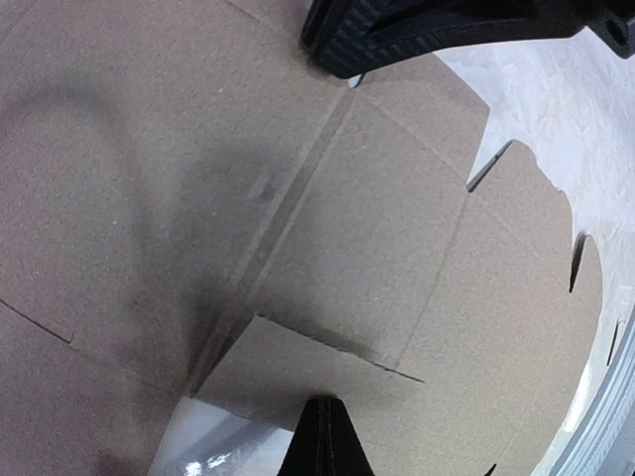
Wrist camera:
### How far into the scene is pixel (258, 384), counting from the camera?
about 9.7 centimetres

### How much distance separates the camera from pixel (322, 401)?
about 8.8 centimetres

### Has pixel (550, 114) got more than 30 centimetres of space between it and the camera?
no

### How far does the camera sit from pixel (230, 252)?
about 9.4 centimetres

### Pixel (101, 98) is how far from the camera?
about 7.9 centimetres

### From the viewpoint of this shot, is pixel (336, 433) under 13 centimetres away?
yes

